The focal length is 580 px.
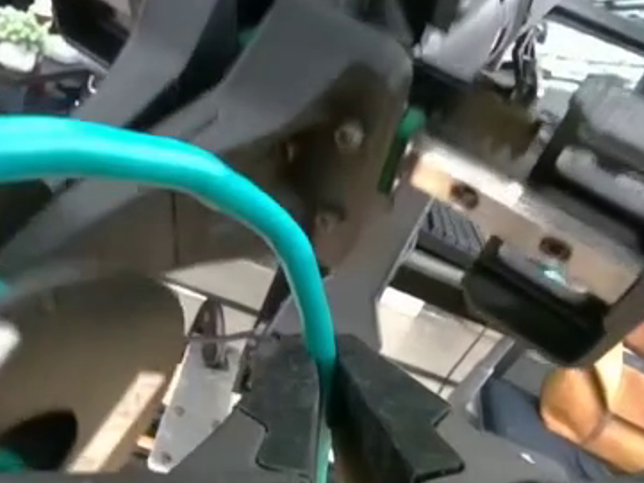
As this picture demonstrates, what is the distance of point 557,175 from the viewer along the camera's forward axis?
12.6 centimetres

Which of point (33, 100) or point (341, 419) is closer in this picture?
point (341, 419)

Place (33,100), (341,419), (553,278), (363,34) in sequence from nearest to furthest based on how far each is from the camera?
(341,419) → (363,34) → (553,278) → (33,100)

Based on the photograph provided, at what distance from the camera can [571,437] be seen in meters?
1.33

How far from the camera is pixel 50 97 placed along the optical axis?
5.467 ft

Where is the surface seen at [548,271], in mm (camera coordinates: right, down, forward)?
(53, 7, 142)

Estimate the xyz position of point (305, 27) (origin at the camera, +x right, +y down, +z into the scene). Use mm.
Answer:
(-3, -41, 111)

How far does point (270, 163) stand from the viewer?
0.403 ft

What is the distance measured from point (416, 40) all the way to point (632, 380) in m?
1.41

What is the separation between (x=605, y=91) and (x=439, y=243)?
0.67 metres

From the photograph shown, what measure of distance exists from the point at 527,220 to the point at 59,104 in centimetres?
187.0

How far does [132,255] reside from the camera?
10.4cm

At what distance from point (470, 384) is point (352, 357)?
1380 millimetres

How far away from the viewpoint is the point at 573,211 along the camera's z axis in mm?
123

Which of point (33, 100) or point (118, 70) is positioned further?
point (33, 100)

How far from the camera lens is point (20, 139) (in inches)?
2.53

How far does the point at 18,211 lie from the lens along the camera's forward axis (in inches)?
3.50

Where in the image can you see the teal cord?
[314, 307]
